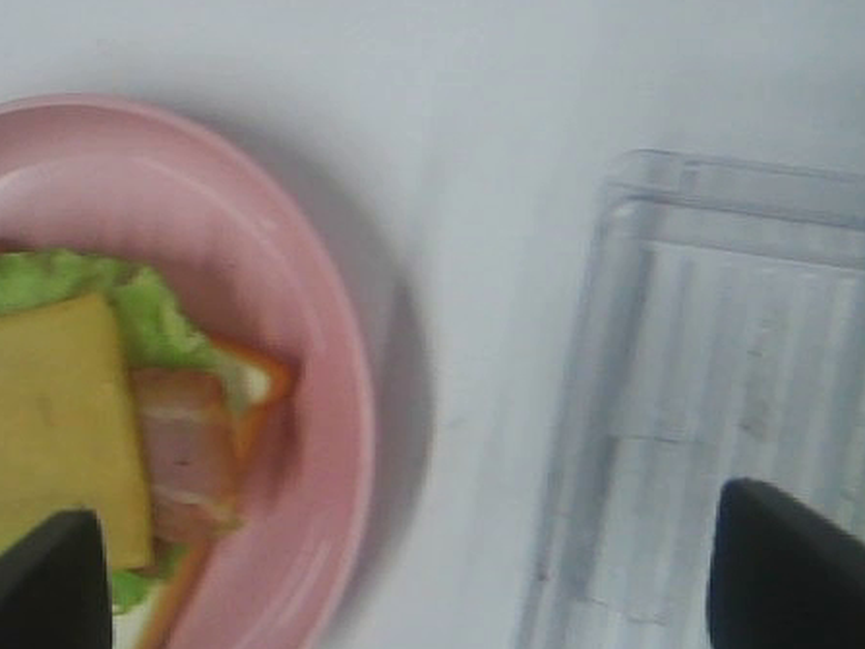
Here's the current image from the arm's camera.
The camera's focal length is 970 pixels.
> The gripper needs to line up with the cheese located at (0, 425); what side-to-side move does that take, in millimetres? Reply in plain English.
Centering the tool tip on the cheese located at (0, 425) calls for a sideways translation of 112 mm left.
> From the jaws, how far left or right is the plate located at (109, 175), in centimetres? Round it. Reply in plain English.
Measured sideways from the fingers, the position of the plate located at (109, 175) is 9 cm left.
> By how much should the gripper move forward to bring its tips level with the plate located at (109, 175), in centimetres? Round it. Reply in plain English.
The forward offset of the plate located at (109, 175) from the gripper's fingertips along the approach axis is 20 cm.
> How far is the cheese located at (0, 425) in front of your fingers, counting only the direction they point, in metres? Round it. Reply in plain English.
The forward offset of the cheese located at (0, 425) from the gripper's fingertips along the approach axis is 0.16 m.
